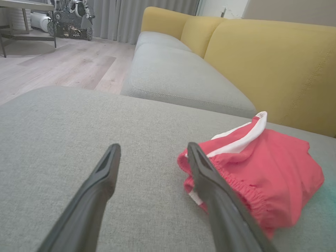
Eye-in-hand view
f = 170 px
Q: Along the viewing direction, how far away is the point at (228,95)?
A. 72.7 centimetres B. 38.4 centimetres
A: A
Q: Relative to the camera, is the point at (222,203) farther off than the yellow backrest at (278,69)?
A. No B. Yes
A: A
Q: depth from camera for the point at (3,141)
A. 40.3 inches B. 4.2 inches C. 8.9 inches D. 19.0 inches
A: C
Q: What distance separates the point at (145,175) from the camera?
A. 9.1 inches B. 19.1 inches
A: A
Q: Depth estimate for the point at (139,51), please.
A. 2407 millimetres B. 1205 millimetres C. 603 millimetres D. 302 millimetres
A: B
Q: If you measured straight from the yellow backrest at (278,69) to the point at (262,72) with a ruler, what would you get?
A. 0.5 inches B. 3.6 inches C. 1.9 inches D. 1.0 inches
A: B
